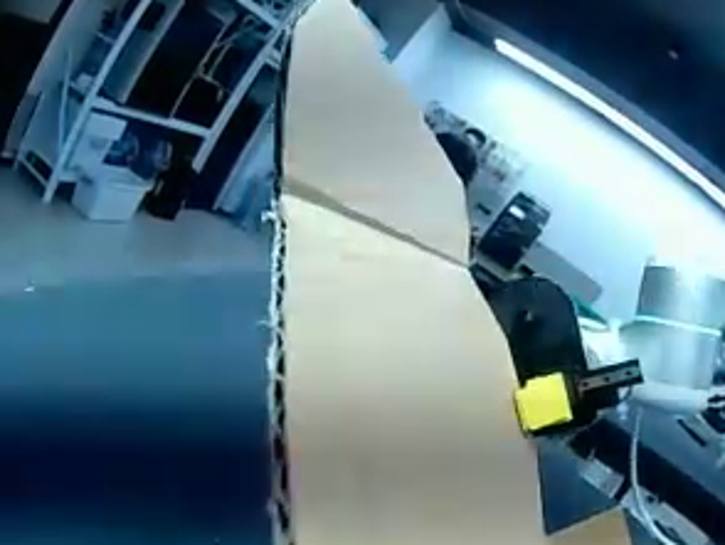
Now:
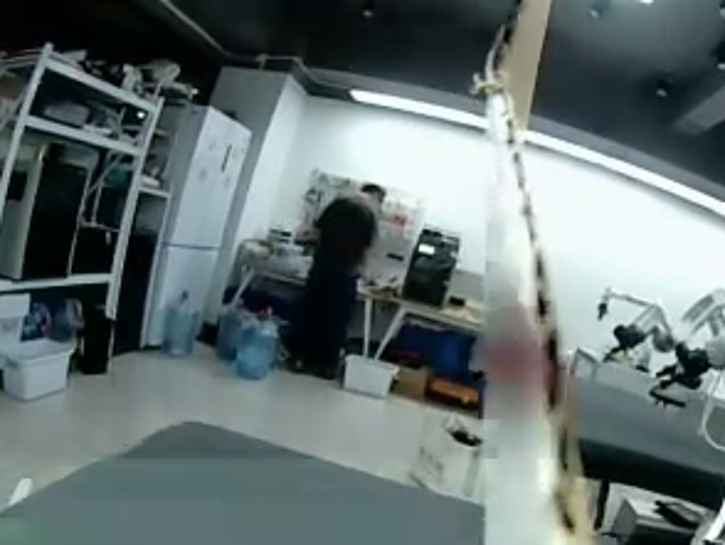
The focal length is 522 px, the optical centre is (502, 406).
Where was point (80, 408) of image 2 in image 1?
[137, 244]
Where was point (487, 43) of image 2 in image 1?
[640, 39]
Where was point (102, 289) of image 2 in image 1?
[196, 141]
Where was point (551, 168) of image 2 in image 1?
[656, 177]
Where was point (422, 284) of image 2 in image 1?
[501, 243]
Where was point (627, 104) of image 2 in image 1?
out of view
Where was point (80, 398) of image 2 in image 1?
[140, 235]
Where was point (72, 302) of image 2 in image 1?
[165, 143]
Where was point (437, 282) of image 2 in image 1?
[516, 246]
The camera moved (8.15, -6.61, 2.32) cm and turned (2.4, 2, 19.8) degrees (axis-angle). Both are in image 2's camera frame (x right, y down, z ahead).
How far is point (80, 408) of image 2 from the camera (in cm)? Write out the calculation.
Same point in image 1: (137, 244)
Lens distortion: too large to triangulate
Depth ≈ 205.5 cm
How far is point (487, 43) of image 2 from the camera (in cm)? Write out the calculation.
Same point in image 1: (640, 39)
Lens distortion: too large to triangulate
Depth ≈ 388.4 cm
